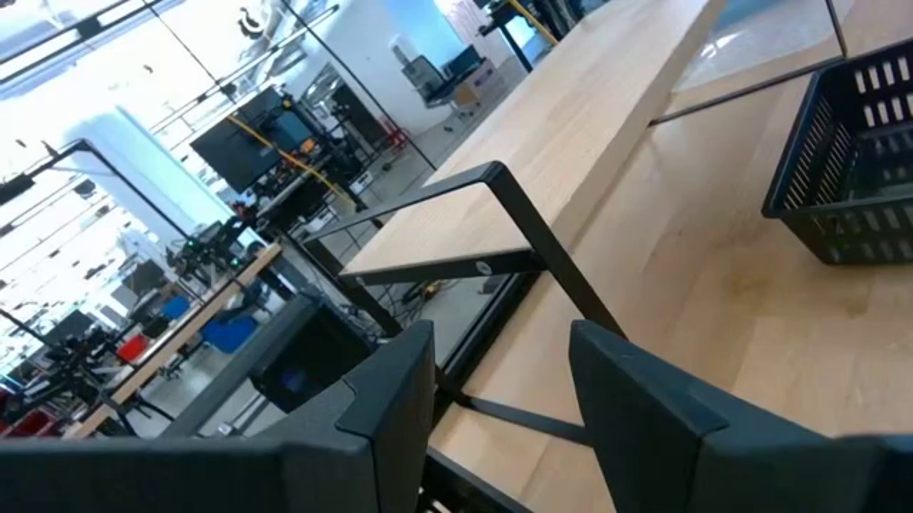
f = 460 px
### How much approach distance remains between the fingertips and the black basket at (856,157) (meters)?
0.217

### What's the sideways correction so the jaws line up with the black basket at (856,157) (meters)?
right: 0.255

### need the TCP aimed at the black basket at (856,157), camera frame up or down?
up

